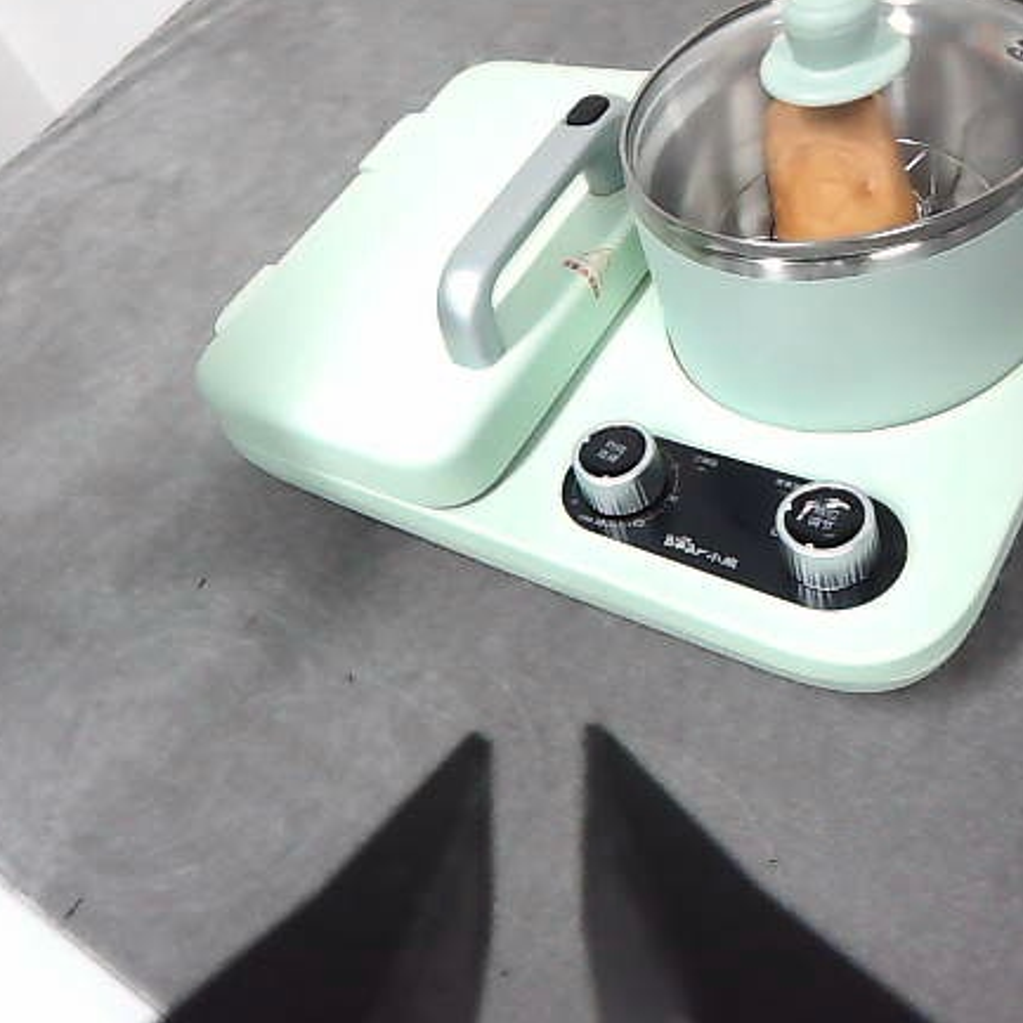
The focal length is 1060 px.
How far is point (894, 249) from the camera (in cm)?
33.7
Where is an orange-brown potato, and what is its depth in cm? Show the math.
Location: (835, 171)
Edge pixels: (769, 173), (901, 160)
Apparent span = sqrt((901 - 769)**2 + (173 - 160)**2) = 133 px
Actual span ~ 4.5 cm
Distance = focal length * actual span / apparent span = 1060 * 4.5 / 133 = 35.9 cm
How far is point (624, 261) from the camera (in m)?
0.47
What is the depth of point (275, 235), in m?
0.70
